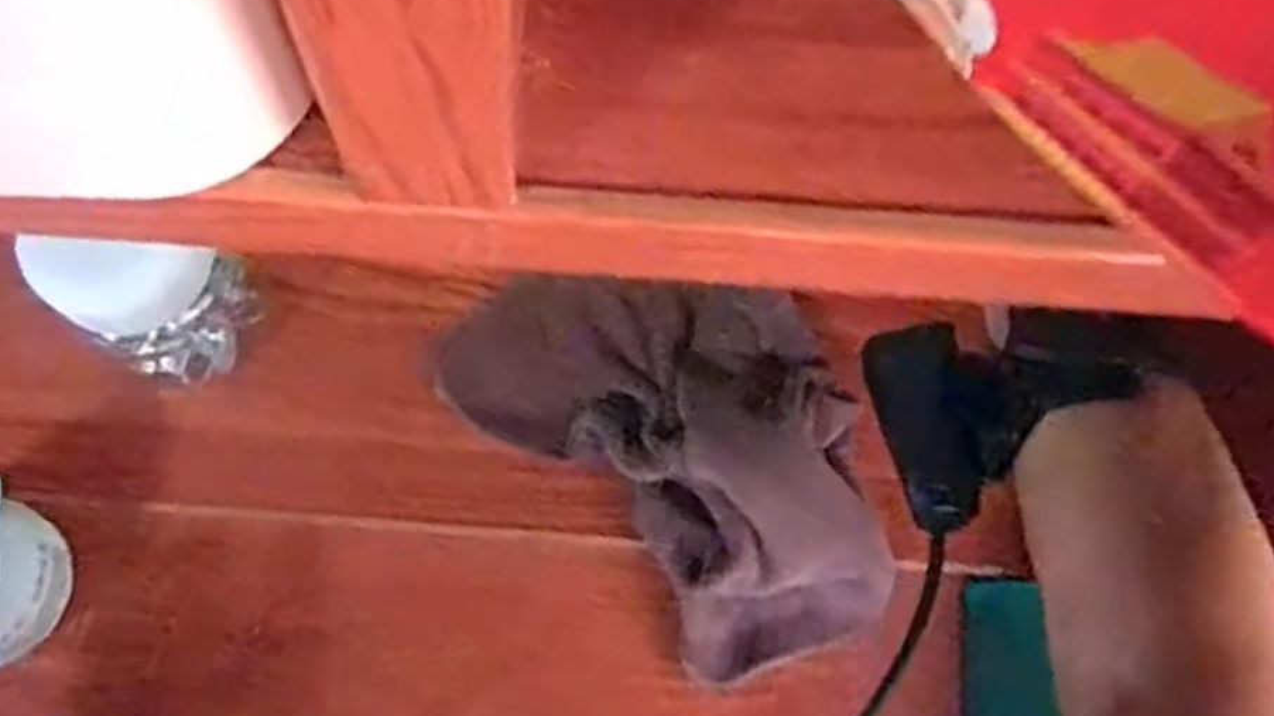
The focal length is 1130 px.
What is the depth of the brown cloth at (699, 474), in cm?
50.1
